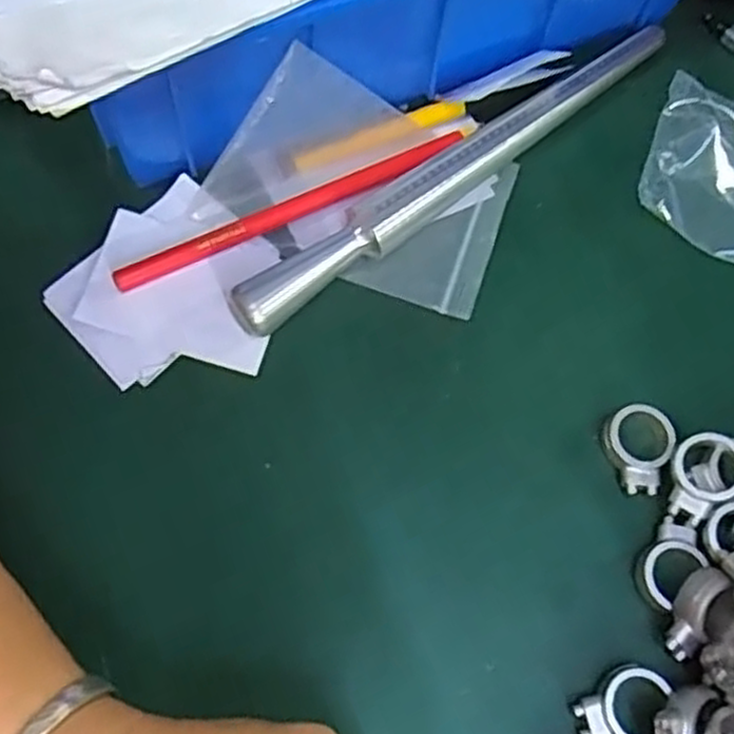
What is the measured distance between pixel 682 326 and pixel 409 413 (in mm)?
122

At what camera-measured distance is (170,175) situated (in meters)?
0.328

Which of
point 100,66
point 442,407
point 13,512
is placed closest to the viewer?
point 100,66

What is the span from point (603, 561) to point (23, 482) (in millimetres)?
213

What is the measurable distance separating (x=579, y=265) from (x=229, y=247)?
14.7cm

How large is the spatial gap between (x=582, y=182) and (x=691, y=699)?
21.1 cm

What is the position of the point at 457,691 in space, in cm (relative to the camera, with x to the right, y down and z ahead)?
(3.1, 11.2, 27.0)

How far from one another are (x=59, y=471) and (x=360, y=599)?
11.9 centimetres

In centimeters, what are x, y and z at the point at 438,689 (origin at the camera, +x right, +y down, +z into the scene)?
(2.4, 11.1, 26.9)

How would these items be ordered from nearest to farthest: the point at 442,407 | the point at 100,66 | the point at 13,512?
the point at 100,66 → the point at 13,512 → the point at 442,407

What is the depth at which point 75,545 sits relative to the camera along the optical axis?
0.275 meters

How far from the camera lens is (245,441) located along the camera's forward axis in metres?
0.297

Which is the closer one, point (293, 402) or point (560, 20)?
point (293, 402)

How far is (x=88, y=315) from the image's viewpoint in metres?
0.307

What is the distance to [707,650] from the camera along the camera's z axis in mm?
265

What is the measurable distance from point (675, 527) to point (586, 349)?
0.077m

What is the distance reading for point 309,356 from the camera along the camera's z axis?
1.025 ft

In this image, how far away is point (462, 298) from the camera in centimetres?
32.2

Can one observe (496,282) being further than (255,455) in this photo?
Yes

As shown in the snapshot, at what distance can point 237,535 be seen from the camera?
28.4 cm

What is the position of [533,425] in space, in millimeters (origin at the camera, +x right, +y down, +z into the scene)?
(65, 23, 308)

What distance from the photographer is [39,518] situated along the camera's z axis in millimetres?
277
